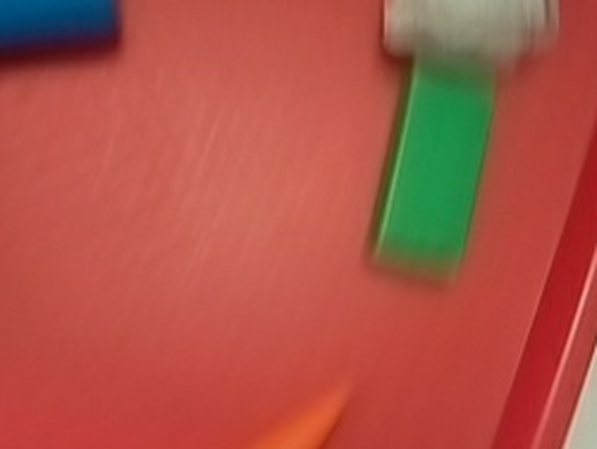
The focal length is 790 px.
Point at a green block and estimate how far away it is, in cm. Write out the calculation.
Pixel: (447, 103)
Edge pixels: (414, 268), (454, 69)
Apparent size = sqrt((454 - 414)**2 + (268 - 69)**2) = 203 px
True size ~ 6.9 cm
Distance = focal length * true size / apparent size = 790 * 6.9 / 203 = 26.9 cm
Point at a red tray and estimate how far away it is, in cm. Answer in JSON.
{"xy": [127, 278], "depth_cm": 26.5}
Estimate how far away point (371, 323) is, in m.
0.27
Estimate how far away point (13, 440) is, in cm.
25.7
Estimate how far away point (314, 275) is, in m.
0.27
